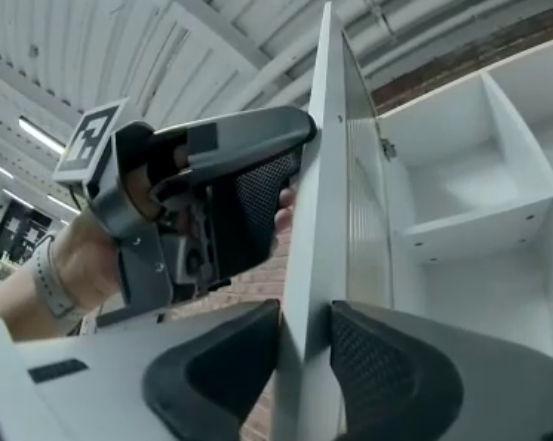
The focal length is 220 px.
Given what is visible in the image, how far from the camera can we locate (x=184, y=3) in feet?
2.942

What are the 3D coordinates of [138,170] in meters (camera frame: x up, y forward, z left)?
(0.031, 0.136, 0.091)

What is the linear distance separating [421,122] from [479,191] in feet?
0.788

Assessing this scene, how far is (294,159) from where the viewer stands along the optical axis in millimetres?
158

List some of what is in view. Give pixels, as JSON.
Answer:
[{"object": "door", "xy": [332, 163]}]

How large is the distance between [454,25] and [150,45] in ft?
6.320

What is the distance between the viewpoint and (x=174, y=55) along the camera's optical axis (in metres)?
1.366

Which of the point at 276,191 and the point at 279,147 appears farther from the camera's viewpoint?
the point at 276,191

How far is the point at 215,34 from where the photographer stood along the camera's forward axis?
3.370 feet

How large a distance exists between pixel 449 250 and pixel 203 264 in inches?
17.91

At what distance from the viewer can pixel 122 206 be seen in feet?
0.394

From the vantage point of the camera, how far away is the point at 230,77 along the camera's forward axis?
1.478 metres

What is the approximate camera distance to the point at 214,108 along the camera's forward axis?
1777 mm

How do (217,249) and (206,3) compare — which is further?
(206,3)

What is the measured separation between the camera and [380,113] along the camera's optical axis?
3.027 feet

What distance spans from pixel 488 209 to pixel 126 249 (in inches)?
15.99

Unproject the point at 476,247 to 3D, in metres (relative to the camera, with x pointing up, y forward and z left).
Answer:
(-0.066, 0.346, -0.394)

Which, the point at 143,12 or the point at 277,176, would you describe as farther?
the point at 143,12
